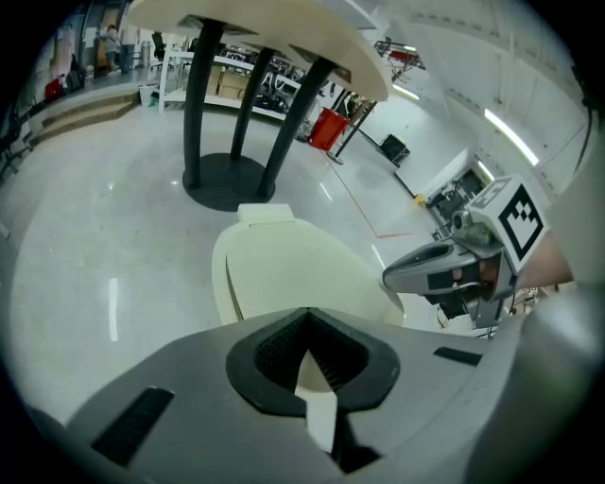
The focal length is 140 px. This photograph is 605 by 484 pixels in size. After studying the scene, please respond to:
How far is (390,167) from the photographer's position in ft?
13.454

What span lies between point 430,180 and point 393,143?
5.267 ft

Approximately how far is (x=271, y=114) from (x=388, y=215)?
6.527ft

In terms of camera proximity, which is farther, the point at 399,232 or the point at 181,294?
the point at 399,232

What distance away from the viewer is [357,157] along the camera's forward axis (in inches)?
103.05

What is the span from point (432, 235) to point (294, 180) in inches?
135.13

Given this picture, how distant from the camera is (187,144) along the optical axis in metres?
0.424

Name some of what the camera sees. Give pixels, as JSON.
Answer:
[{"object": "bin", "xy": [283, 275]}]

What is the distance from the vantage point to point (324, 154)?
174.7 cm

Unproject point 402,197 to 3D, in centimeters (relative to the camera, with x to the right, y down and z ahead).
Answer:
(220.7, -99.3, 278.1)

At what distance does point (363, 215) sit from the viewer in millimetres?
1332

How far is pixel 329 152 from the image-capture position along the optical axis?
1.841 meters

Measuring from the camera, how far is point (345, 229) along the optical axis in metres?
1.053

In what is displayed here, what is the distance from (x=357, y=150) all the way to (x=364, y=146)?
1457mm

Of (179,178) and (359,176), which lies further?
(359,176)

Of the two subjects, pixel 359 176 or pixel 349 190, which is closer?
pixel 349 190

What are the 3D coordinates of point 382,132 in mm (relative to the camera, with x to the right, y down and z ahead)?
(2873, -4006, 4126)

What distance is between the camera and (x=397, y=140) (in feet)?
11.130
